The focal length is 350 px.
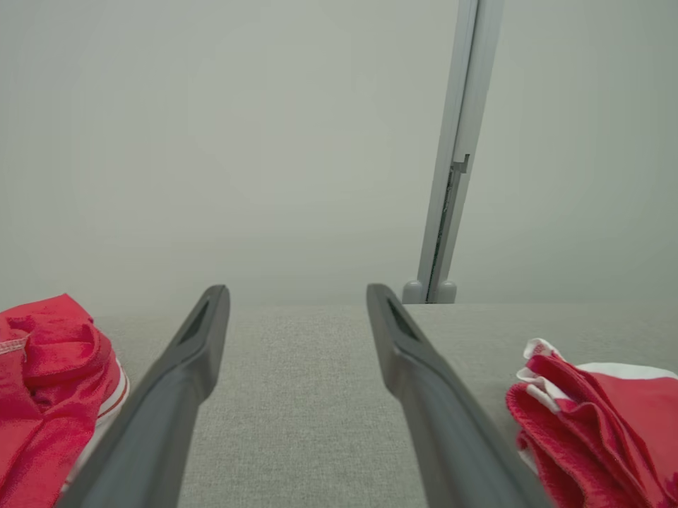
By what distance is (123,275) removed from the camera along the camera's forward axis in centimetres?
68.8

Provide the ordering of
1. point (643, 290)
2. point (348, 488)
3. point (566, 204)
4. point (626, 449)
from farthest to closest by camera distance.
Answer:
1. point (643, 290)
2. point (566, 204)
3. point (348, 488)
4. point (626, 449)

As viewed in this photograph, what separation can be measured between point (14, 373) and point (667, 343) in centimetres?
56.5

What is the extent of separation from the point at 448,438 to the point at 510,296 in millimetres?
833

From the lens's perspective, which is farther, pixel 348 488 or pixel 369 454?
pixel 369 454

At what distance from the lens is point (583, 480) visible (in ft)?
0.588

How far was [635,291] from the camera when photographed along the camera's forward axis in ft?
2.715

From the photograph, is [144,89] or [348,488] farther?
[144,89]

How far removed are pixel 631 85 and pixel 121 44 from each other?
0.880 meters

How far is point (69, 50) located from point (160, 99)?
15.9cm

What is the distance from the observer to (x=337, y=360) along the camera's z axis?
317 mm

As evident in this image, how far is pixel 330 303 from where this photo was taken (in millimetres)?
762

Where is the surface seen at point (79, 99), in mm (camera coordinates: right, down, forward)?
(-444, -267, 554)

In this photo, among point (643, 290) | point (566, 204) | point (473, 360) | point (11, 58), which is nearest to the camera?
point (473, 360)

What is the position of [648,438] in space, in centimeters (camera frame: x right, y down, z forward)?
(18.2, 10.8, 20.5)

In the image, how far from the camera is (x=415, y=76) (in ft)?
2.013

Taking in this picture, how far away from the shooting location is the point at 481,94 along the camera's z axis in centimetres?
63.8

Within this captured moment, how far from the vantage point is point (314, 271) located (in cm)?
73.4

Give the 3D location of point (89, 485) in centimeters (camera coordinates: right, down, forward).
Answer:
(-3.8, 3.6, 4.7)

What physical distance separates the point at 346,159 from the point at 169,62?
341 millimetres

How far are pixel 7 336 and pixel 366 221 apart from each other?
0.593 metres

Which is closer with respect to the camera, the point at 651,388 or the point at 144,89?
the point at 651,388

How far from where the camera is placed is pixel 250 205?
2.176ft
